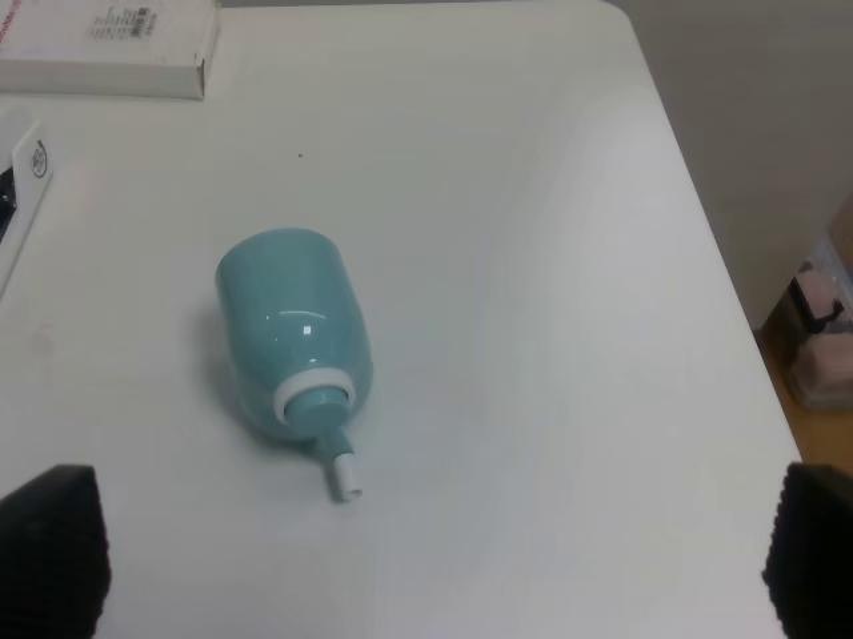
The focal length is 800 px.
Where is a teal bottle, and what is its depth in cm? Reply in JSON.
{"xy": [295, 340], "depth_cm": 34.2}
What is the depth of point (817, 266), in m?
1.683
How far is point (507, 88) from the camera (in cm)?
58.7
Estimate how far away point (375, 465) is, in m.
0.392
